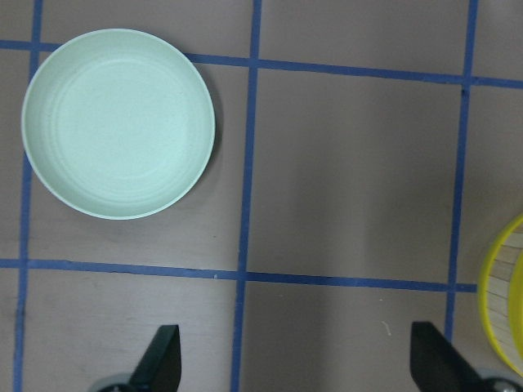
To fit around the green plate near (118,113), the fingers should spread 19.9 centimetres.
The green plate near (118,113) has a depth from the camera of 41.6 centimetres.
